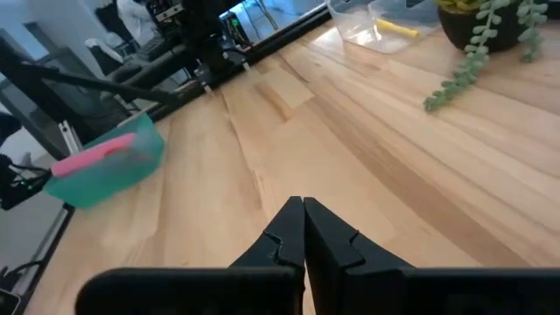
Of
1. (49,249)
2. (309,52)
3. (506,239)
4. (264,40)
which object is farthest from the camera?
(264,40)

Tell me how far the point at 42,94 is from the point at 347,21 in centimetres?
66.9

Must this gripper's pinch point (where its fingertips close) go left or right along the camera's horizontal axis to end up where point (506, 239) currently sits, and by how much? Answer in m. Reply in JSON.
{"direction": "right", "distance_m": 0.137}

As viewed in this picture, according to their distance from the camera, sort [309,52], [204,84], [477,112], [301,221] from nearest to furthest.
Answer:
[301,221] < [477,112] < [309,52] < [204,84]

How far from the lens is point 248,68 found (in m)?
0.677

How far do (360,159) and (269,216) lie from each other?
0.110 meters

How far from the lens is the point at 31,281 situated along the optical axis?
0.396 metres

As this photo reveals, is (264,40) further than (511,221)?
Yes

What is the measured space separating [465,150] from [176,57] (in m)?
0.995

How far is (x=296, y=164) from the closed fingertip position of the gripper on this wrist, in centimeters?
22.3

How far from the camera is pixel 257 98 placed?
52.4cm

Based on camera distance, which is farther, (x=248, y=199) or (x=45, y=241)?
(x=45, y=241)

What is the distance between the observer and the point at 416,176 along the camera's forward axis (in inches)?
9.68

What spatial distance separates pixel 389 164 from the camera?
26.9cm

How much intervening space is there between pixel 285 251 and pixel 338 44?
21.77 inches

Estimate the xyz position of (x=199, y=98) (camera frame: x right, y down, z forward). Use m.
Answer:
(-0.184, -0.144, 0.675)

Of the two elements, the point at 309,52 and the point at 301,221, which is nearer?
the point at 301,221

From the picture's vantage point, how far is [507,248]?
6.97 inches

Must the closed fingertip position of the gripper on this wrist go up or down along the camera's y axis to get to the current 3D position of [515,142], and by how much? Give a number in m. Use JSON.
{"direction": "up", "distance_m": 0.032}

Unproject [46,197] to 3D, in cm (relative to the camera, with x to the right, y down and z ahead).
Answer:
(-51.7, 8.6, 63.0)

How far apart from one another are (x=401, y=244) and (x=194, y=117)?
492 millimetres

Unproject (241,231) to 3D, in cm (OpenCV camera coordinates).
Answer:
(-3.7, 7.4, 29.0)

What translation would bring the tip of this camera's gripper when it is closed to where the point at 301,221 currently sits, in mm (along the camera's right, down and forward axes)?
(-4, 0, -27)

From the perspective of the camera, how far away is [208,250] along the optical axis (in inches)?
11.39

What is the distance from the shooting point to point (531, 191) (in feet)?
0.641

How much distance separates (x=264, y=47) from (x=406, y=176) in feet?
1.809

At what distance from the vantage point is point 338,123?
0.354 meters
